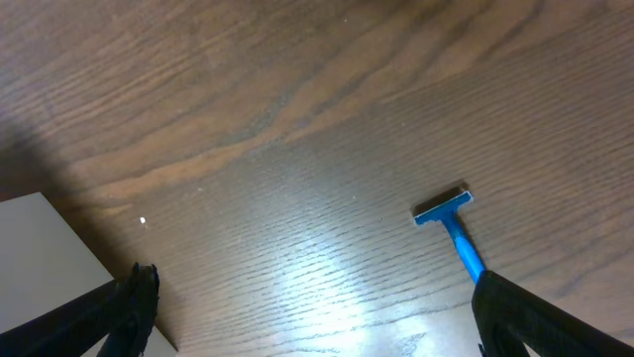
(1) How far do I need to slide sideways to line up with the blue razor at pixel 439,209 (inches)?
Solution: right 3.5 inches
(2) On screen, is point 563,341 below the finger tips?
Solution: yes
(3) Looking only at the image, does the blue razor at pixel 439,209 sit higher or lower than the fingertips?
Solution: higher
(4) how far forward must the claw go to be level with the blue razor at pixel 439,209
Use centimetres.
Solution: about 12.6 centimetres
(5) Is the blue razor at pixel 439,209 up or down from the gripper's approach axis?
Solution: down
